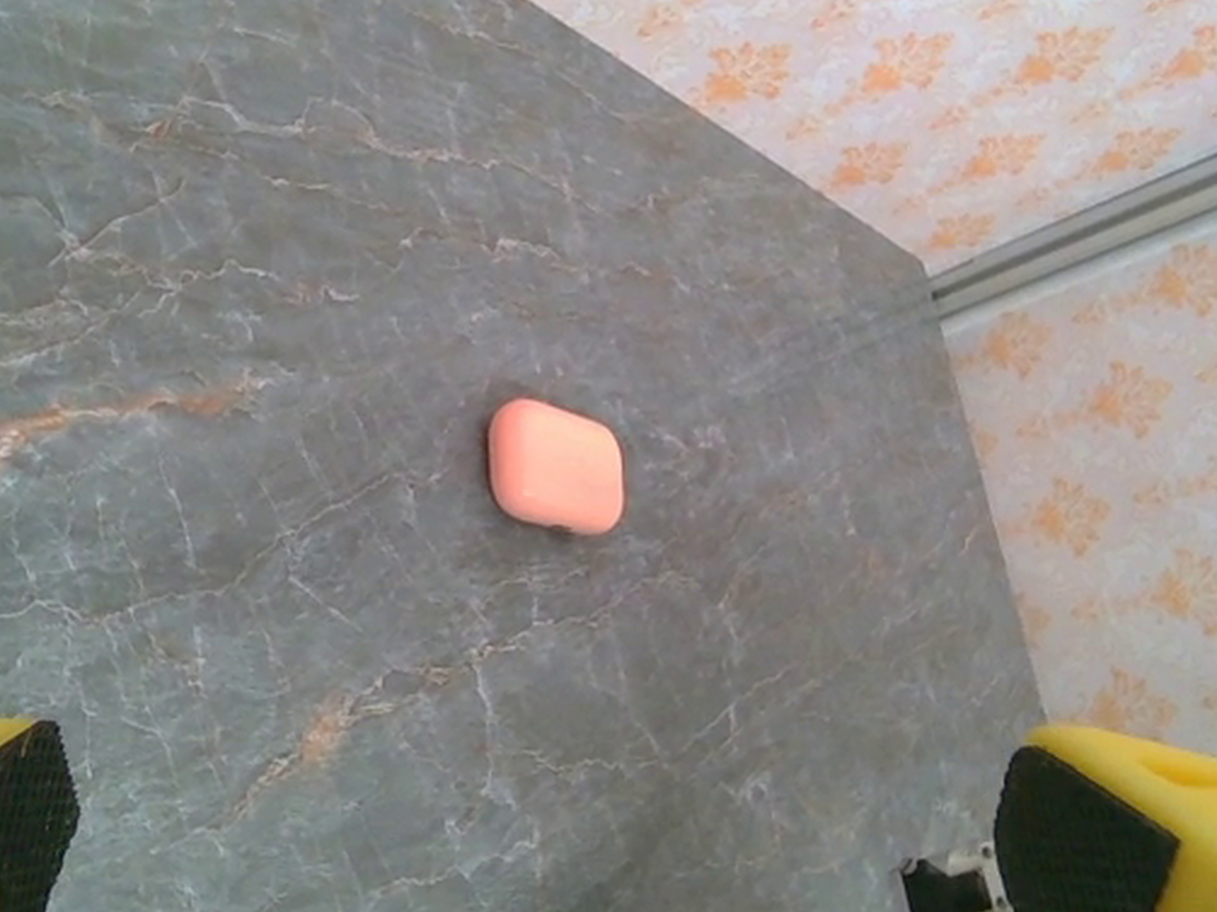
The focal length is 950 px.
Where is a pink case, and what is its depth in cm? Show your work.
Position in the image: (555, 470)
Edge pixels: (543, 526), (568, 410)
Span in the image = √((568 − 543)² + (526 − 410)²) = 119 px
True span ≈ 4.5 cm
Depth = focal length × true span / span in the image = 950 × 4.5 / 119 = 35.9 cm
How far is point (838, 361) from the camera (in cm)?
58.2
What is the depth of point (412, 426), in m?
0.33
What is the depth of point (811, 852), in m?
0.40
